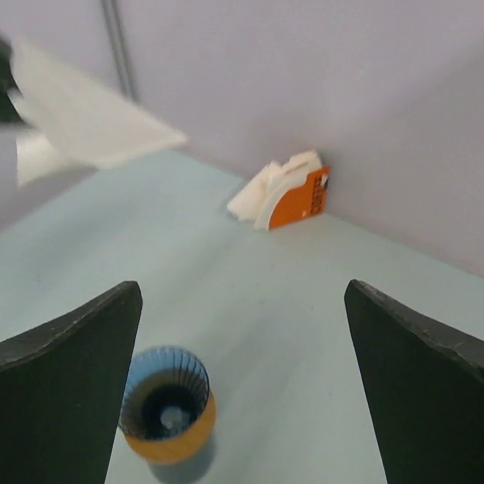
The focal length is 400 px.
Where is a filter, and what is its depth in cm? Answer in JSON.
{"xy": [167, 413], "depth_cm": 44.0}
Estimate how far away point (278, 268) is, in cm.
74.3
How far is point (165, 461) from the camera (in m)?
0.388
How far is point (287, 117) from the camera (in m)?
0.774
